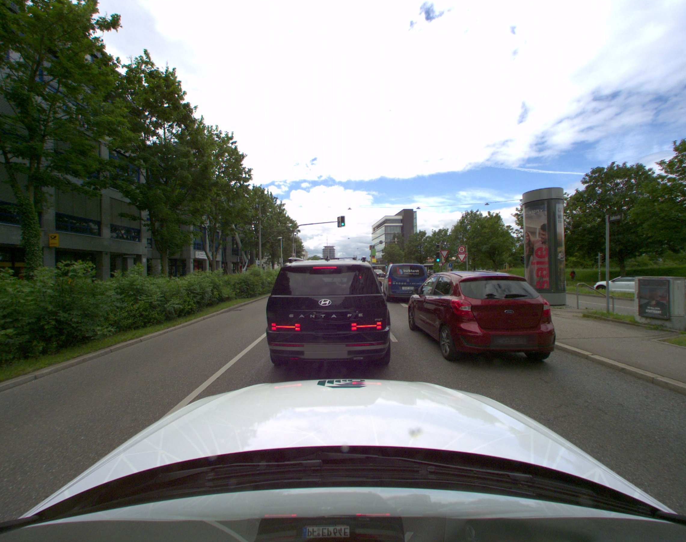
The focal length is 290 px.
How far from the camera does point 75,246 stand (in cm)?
1670

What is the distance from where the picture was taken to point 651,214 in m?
23.6

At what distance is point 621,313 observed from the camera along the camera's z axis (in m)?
8.45

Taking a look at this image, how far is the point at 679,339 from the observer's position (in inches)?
227

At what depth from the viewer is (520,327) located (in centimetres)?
438

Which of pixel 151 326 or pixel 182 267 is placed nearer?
pixel 151 326

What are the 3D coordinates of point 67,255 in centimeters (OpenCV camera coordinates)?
(-2091, -116, 2167)

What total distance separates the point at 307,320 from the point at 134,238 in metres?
23.7

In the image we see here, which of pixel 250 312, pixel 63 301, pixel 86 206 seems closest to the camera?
pixel 63 301

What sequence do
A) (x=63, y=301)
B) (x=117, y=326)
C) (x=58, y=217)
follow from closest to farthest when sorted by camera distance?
1. (x=63, y=301)
2. (x=117, y=326)
3. (x=58, y=217)

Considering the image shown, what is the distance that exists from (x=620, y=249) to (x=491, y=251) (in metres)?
15.1

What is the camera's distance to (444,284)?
5.88 m

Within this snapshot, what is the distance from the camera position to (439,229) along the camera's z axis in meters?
58.5

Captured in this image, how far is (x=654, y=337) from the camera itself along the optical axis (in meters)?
5.95

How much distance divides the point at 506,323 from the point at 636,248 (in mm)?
39830

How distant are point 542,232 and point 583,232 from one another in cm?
2545

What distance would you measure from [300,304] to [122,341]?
17.9 ft

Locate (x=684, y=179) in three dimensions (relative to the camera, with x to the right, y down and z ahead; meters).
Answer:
(24.29, -6.41, 21.17)

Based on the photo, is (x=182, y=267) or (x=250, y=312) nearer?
(x=250, y=312)

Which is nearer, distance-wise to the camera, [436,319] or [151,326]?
[436,319]

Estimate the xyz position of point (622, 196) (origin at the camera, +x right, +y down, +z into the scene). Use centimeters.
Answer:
(2820, -744, 2999)

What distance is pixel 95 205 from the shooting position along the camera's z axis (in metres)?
18.3

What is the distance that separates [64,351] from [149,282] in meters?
3.34
